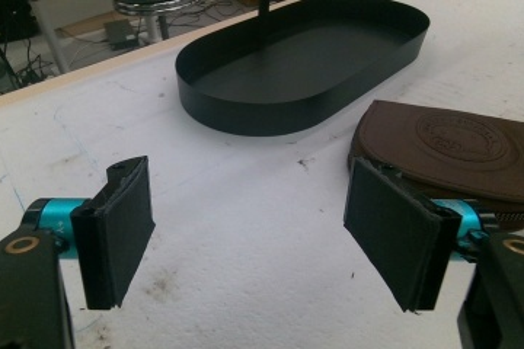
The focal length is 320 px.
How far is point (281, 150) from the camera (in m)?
0.237
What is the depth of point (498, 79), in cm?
29.1
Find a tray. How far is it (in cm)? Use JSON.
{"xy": [275, 70], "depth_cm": 32.6}
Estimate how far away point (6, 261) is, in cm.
6.3
